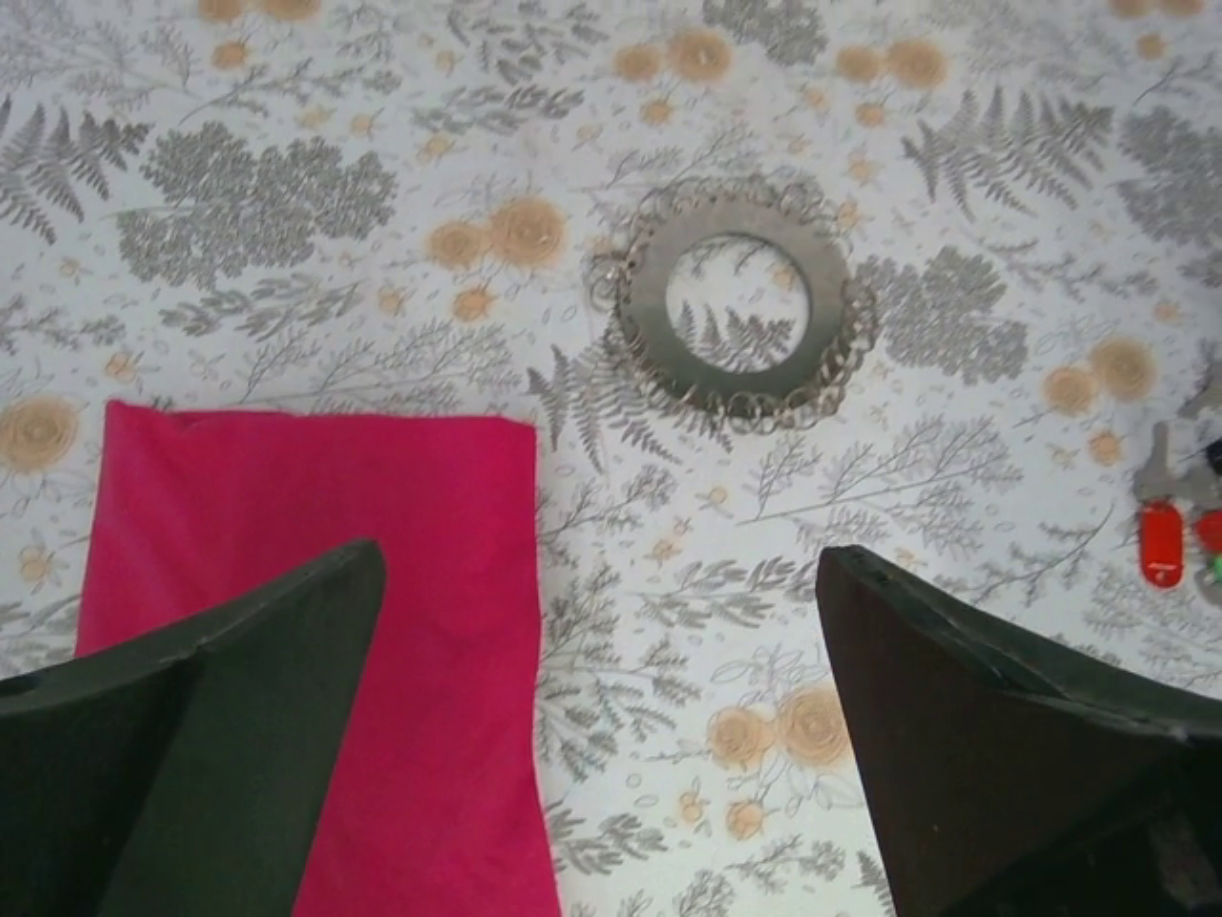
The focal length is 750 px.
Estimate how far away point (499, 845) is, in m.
0.330
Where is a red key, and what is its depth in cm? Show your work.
Pixel: (1159, 516)
Endpoints: (1161, 503), (1161, 587)
Size in pixels = 587 - 503 = 84 px
Real size ≈ 4.7 cm
Distance from the camera = focal length × real size / size in pixels = 750 × 4.7 / 84 = 42.0 cm
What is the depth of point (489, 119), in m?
0.450
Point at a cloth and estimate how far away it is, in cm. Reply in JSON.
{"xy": [214, 501], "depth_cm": 35.9}
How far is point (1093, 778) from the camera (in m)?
0.067
